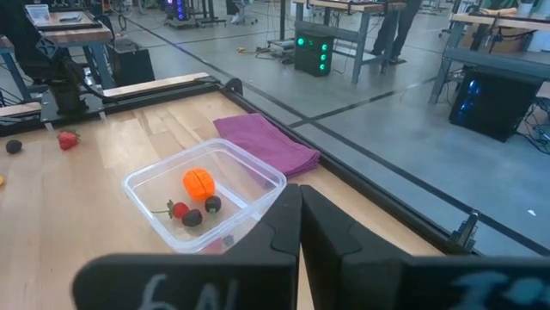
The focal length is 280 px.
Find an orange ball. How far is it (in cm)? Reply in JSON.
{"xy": [198, 180], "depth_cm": 41.0}
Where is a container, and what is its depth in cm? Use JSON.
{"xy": [251, 183], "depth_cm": 45.7}
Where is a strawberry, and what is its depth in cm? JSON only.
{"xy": [67, 138], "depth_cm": 55.1}
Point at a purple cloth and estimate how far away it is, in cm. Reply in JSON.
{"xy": [247, 129], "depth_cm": 60.0}
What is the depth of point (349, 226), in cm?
7.0
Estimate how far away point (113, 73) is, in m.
2.268
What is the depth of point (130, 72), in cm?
225.6
